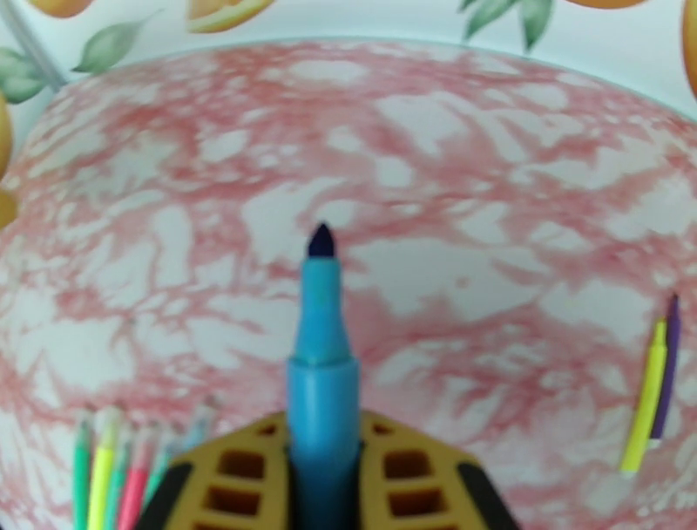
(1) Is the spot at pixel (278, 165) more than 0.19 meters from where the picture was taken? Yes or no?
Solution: Yes
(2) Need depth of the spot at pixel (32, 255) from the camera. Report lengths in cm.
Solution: About 31.5 centimeters from the camera.
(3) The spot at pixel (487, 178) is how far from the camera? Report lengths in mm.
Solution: Approximately 257 millimeters.
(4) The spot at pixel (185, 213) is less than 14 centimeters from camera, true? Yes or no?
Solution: No
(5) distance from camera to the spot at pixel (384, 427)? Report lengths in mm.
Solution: Estimated at 75 millimeters.
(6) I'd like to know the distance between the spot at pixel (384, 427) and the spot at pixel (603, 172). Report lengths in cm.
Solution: The distance is about 30.3 centimeters.
